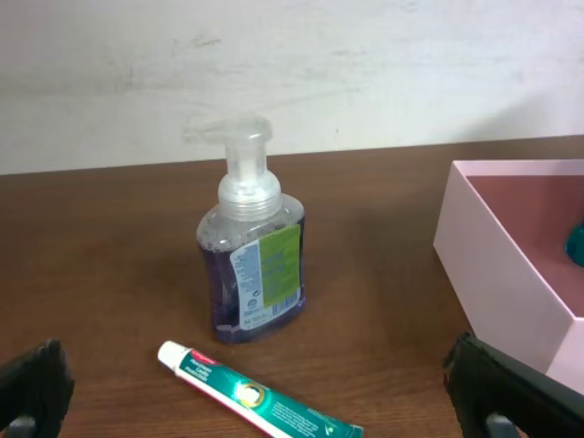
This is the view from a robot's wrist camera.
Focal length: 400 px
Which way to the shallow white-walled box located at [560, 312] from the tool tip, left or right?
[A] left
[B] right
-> B
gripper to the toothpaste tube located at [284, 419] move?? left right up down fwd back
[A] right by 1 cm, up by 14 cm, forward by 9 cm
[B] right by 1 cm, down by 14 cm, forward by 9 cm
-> B
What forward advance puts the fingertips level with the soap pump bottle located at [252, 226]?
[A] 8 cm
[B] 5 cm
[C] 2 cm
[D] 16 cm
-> D
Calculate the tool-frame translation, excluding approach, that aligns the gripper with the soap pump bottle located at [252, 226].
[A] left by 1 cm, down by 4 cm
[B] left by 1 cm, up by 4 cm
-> A
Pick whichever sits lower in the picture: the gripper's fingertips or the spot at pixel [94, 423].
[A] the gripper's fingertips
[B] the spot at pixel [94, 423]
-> B
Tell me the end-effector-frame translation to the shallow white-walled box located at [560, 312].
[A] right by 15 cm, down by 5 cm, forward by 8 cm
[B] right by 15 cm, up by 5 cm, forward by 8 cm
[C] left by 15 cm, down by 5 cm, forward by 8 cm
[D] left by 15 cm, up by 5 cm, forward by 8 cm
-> A
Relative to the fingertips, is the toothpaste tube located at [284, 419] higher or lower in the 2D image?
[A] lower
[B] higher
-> A
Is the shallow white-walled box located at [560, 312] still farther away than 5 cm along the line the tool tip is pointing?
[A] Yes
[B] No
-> A
